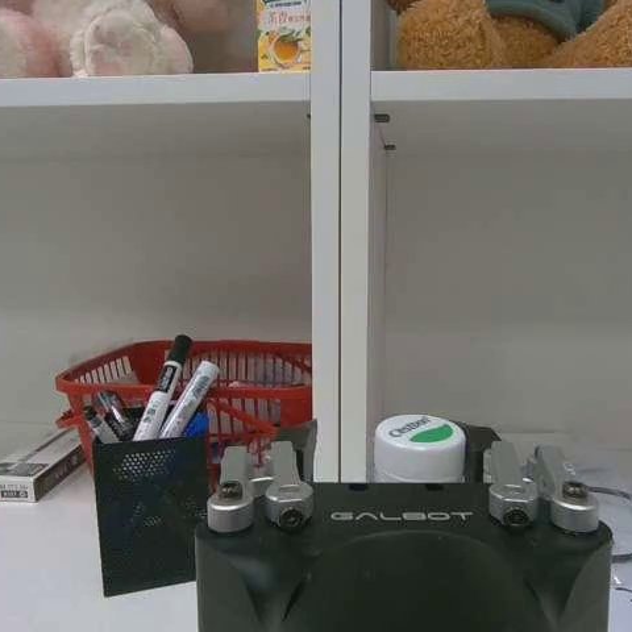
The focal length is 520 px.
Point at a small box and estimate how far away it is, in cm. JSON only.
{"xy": [24, 468], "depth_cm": 47.9}
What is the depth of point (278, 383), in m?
0.588
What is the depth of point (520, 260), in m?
0.556
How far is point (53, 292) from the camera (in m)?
0.615
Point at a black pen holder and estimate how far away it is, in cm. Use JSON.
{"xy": [148, 507], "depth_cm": 34.6}
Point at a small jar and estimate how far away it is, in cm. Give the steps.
Location: (420, 444)
Edge pixels: (374, 448), (465, 448)
Span in pixels = 465 − 374 = 91 px
Actual span ≈ 3.1 cm
Depth = focal length × actual span ÷ span in pixels = 520 × 3.1 ÷ 91 = 17.7 cm
